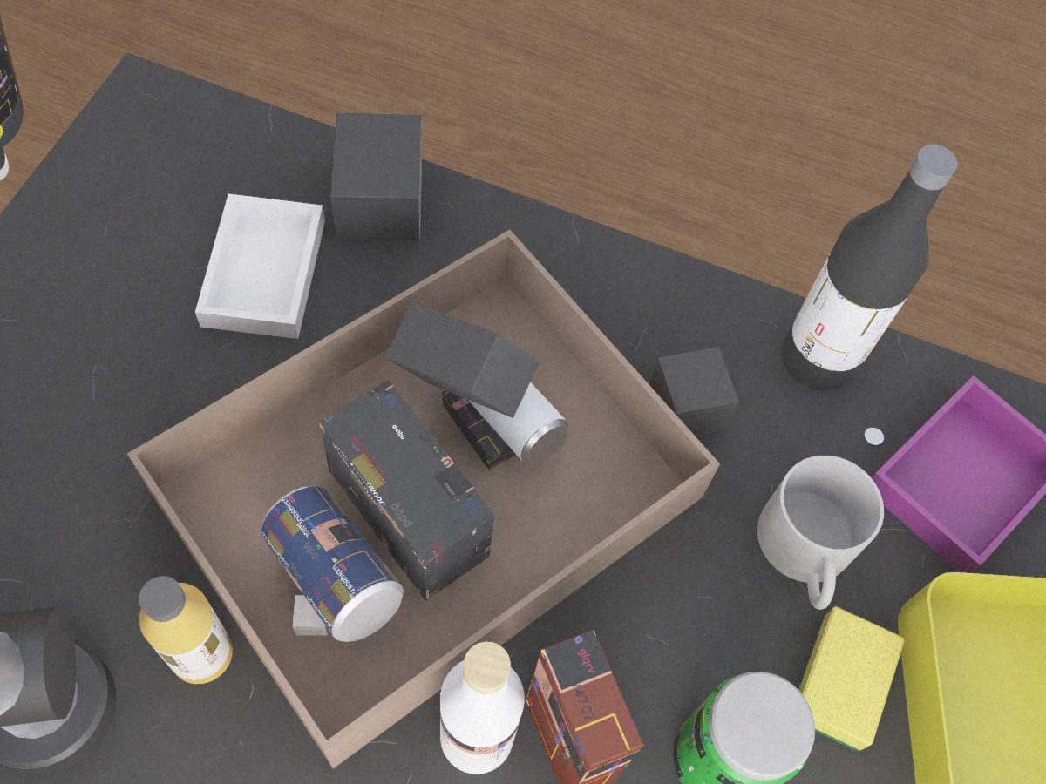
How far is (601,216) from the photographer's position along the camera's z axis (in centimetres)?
226.2

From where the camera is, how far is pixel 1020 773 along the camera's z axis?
3.076 feet

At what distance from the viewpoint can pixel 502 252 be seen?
1.086 m

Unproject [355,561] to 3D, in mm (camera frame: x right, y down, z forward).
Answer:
(-132, 134, 892)

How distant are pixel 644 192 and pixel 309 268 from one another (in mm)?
1307

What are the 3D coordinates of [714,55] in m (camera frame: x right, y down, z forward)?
(0.421, -0.741, 2.487)

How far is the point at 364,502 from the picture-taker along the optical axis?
96.0 cm

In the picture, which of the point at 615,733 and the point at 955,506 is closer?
the point at 615,733

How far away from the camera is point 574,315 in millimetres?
1042

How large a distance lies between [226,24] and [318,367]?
5.474ft

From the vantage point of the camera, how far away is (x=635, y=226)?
7.404ft

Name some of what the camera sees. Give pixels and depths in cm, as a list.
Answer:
- box [407,489]: 91.5 cm
- tray [967,476]: 106.3 cm

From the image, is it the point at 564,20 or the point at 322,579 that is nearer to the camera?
the point at 322,579

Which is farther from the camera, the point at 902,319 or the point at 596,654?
the point at 902,319

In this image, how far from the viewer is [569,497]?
1.027 meters

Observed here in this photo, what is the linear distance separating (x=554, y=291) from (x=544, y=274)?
0.018 metres

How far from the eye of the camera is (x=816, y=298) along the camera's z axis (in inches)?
39.86

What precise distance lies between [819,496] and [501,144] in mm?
1461
